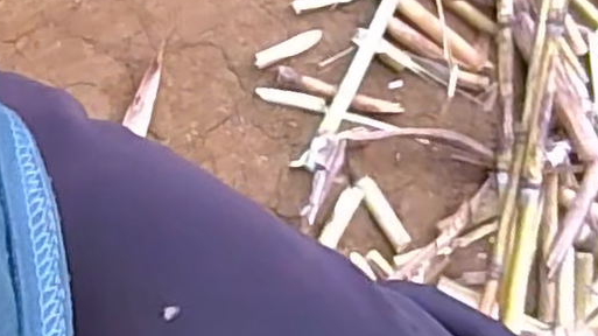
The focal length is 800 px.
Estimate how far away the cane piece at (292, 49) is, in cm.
73.0
